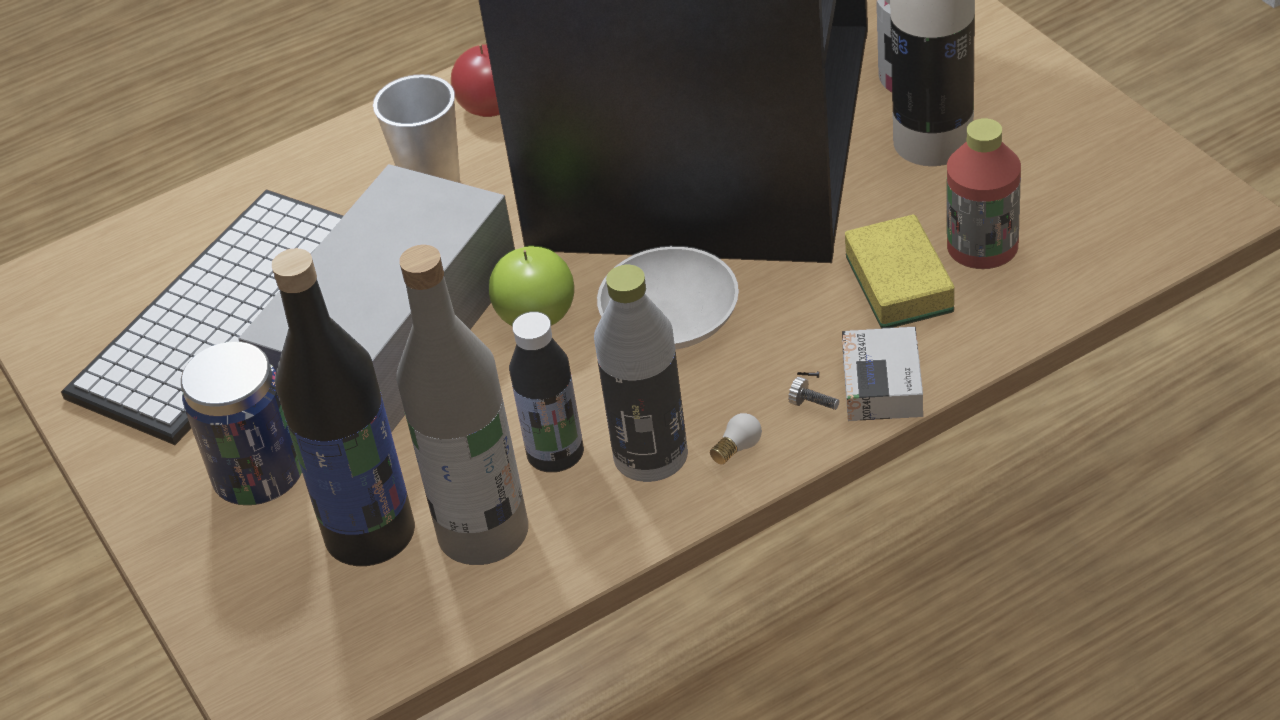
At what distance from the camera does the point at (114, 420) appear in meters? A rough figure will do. around 1.9 m
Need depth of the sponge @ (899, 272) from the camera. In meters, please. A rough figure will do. around 1.9 m
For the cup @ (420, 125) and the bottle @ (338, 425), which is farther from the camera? the cup
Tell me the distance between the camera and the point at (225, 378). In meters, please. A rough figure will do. around 1.7 m
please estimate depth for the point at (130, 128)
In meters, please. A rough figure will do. around 3.3 m
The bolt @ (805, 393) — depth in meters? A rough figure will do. around 1.8 m
